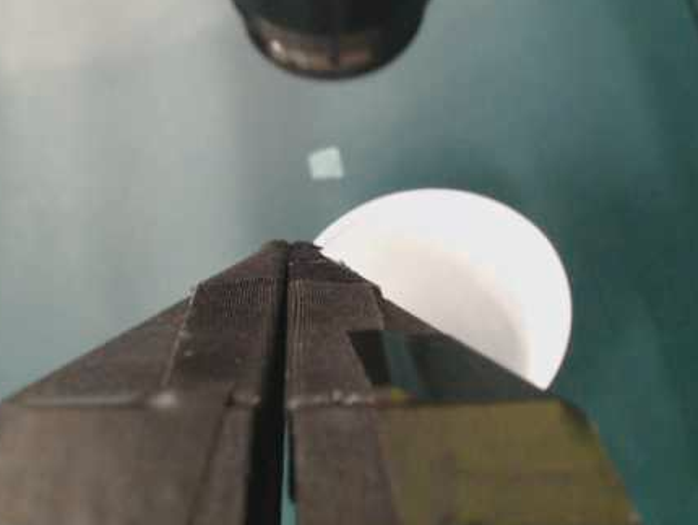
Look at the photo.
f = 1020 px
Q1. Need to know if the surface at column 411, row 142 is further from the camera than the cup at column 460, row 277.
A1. Yes.

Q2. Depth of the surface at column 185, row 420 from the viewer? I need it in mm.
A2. 65 millimeters.

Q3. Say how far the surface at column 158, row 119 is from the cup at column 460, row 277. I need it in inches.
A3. 6.4 inches.

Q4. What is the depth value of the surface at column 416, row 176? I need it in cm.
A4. 38.5 centimeters.

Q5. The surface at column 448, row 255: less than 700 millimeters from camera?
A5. Yes.

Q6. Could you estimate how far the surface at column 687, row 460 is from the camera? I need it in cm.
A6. 32.1 centimeters.

